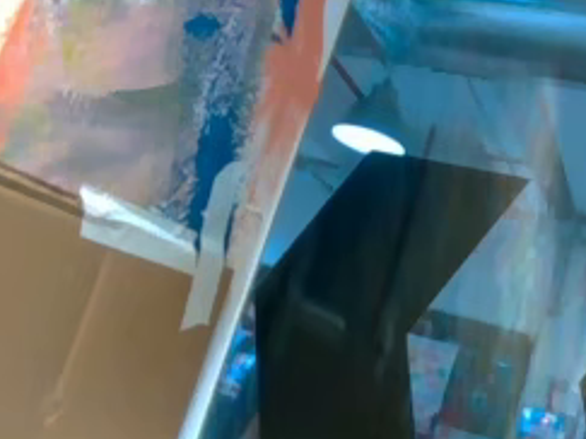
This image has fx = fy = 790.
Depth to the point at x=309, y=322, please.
That's 94.7 centimetres.
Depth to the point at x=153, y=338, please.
That's 83.5 centimetres.
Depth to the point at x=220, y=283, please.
That's 92.5 centimetres.
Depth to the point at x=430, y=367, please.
That's 86.7 centimetres.
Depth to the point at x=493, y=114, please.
That's 91.8 centimetres.
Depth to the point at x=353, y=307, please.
That's 92.8 centimetres.
